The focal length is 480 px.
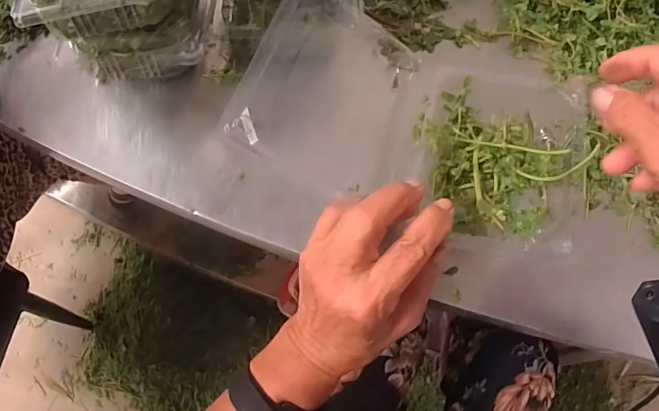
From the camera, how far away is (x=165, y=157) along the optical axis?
31.7 centimetres

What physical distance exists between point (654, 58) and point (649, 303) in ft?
0.455

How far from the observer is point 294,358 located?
301mm

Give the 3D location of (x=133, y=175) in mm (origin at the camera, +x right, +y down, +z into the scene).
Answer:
(-134, -18, 308)

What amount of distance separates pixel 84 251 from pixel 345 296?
0.929 m

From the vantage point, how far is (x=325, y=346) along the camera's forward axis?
11.48 inches

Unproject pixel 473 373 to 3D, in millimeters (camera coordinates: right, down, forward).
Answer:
(152, 187, 486)

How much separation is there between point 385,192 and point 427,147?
57mm

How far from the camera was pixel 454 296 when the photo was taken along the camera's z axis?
0.305 meters

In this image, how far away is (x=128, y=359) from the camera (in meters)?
0.879

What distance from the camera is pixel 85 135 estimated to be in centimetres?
31.1

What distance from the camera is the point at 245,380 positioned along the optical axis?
304 millimetres

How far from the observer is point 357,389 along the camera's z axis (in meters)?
0.434

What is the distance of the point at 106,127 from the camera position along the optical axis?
317 millimetres

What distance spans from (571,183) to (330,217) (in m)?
0.198

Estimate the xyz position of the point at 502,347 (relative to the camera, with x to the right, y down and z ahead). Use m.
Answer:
(0.179, 0.154, 0.470)
